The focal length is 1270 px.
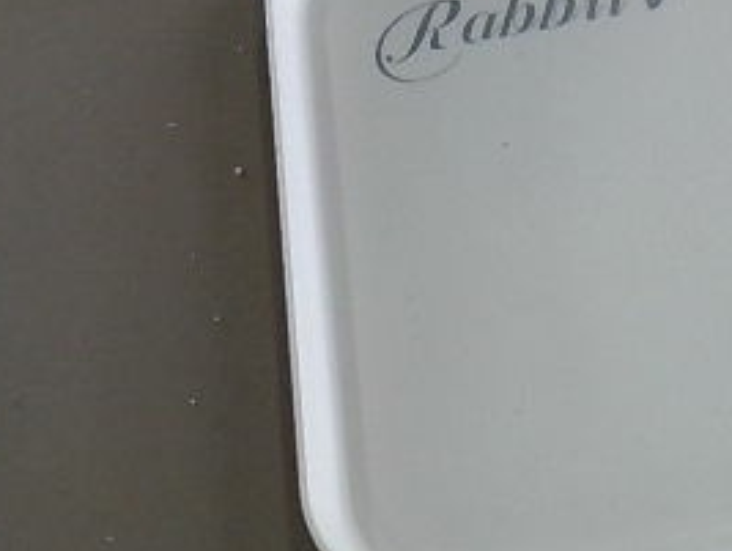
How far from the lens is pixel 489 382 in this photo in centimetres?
32.3

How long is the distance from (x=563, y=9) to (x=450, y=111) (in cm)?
4.5

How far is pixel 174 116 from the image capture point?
382mm

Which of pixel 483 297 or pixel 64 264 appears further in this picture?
pixel 64 264

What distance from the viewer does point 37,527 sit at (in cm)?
32.6

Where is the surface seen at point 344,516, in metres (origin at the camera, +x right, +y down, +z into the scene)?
(-0.005, 0.060, 0.309)

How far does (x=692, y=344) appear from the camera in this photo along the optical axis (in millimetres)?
318

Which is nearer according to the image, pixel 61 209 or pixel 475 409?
pixel 475 409

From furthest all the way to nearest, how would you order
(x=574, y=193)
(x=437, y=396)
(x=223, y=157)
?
(x=223, y=157) > (x=574, y=193) > (x=437, y=396)

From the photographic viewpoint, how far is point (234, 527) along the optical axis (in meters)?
0.32

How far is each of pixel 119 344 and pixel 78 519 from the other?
5.1 cm

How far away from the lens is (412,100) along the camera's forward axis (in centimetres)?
36.9

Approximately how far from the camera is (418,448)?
31.8 cm

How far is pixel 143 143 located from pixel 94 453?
0.10 metres

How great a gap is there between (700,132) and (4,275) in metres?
0.20

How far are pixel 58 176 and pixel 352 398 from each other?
11.9 centimetres

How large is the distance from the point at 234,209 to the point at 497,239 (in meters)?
0.08

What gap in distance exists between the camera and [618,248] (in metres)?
0.33

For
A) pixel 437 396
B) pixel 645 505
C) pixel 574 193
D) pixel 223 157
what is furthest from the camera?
pixel 223 157

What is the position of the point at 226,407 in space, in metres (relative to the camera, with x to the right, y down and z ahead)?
(-0.037, 0.035, 0.333)

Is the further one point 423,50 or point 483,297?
point 423,50

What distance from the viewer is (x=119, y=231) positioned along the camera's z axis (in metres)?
0.37

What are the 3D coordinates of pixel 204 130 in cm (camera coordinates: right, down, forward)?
(-4.7, -4.2, 37.8)
